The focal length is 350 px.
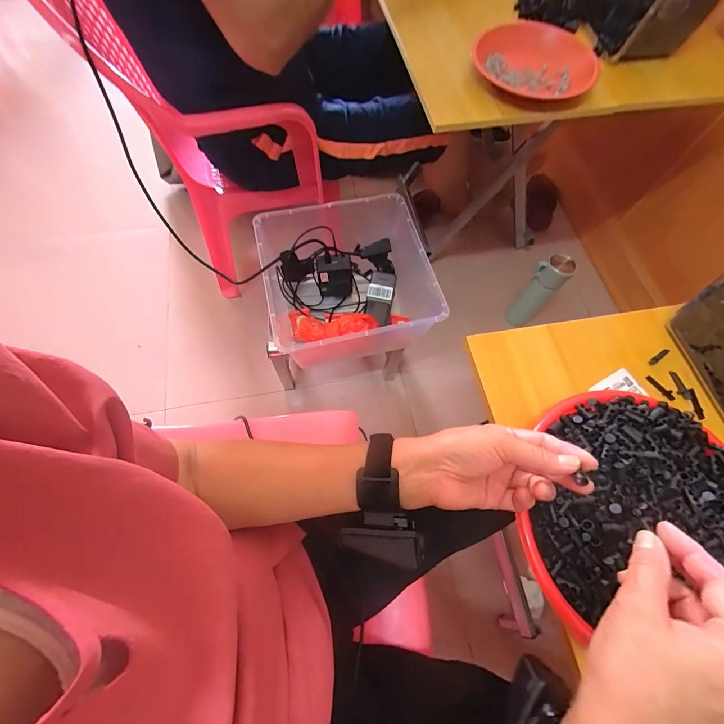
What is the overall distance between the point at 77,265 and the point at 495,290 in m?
1.554

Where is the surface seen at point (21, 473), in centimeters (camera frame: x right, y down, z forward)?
(-16.4, 5.4, 17.0)

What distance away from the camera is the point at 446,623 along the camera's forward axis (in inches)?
28.98

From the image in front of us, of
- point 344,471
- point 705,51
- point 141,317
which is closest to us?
point 344,471

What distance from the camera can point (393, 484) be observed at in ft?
0.924

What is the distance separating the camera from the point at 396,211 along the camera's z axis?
0.744 m

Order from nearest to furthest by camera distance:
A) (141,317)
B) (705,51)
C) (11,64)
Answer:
(705,51), (141,317), (11,64)

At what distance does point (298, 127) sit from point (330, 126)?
4.11 inches

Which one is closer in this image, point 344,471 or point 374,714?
point 344,471

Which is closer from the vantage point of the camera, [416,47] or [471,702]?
[471,702]

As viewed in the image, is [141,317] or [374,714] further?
[141,317]

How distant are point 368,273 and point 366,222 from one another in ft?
0.354

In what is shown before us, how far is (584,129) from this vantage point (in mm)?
1095

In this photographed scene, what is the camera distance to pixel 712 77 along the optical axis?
693mm

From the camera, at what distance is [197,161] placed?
70.3 cm

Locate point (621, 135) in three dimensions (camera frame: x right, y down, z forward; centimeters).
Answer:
(81.7, -71.4, 110.9)

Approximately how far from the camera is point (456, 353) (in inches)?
38.36

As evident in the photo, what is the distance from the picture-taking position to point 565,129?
3.598 feet

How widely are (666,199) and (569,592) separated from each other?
103.0cm

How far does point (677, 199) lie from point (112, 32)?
120.7cm

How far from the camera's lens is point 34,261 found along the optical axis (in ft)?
4.473

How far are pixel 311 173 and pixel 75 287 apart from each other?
47.03 inches

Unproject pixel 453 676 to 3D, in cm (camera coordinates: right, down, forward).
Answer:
(10.8, 37.1, 41.5)
